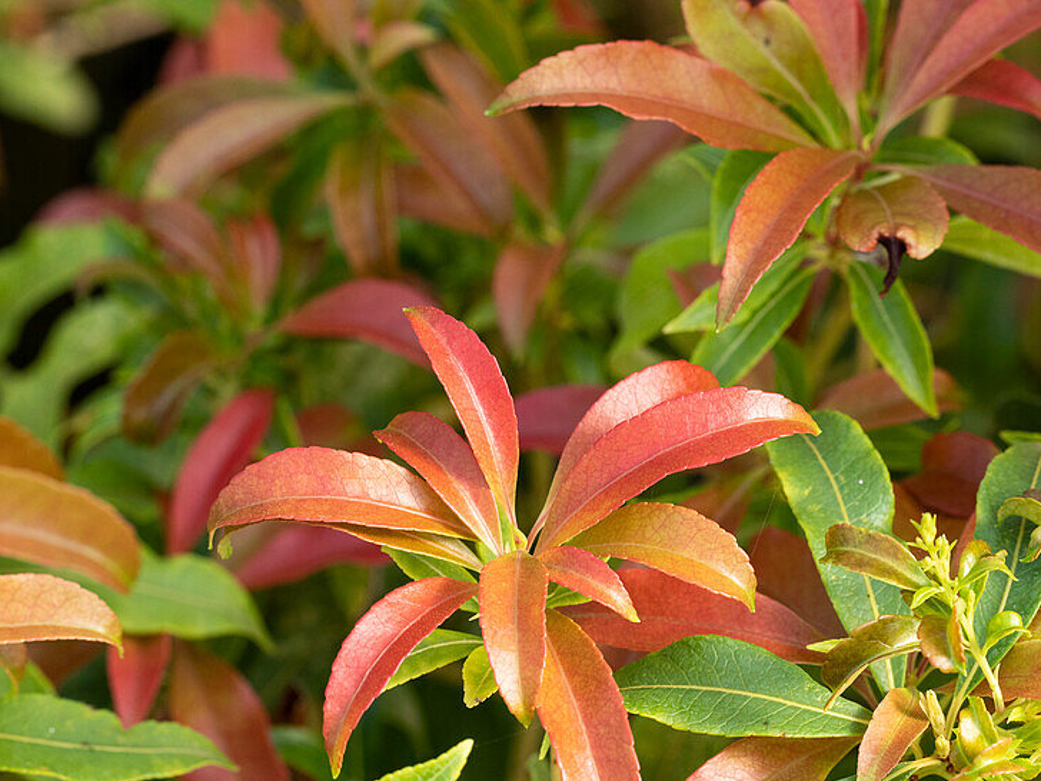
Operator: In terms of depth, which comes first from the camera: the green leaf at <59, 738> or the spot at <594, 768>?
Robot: spot at <594, 768>
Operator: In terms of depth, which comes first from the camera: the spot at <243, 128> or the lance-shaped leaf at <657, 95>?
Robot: lance-shaped leaf at <657, 95>
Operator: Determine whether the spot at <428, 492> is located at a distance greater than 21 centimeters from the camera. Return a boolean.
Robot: true
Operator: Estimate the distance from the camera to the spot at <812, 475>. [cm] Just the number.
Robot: 30.5
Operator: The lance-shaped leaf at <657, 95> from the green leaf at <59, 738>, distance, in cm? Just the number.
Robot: 16.1
